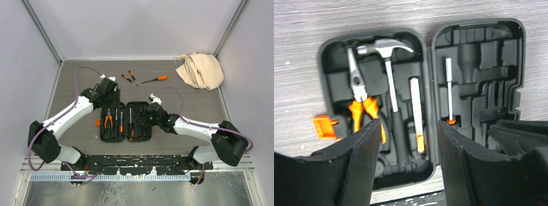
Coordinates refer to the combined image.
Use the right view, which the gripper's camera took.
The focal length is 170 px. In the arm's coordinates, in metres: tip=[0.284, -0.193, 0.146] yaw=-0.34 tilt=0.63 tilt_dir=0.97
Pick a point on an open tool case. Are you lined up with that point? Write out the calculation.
Open tool case: pixel (488, 73)
Spot straight below the gripper: (396, 96)
Offset right in the image ≈ 0.152 m
Offset up in the image ≈ 0.033 m
Image right, in the arm's axes = (cos(yaw), sin(yaw)) = (cos(-0.34), sin(-0.34)) = (0.943, -0.333)
Image up, in the arm's axes = (-sin(yaw), cos(yaw)) = (0.333, 0.943)
Move = offset right · image right + offset up · image up = 0.152 · (0.943, -0.333) + 0.033 · (0.333, 0.943) = (0.154, -0.019) m
New position = tip + move = (0.284, -0.193) + (0.154, -0.019) = (0.438, -0.212) m
Length of the move = √(0.154² + (-0.019)²) = 0.155 m
Lined up (within 0.02 m)? 0.155 ≥ 0.02, so no
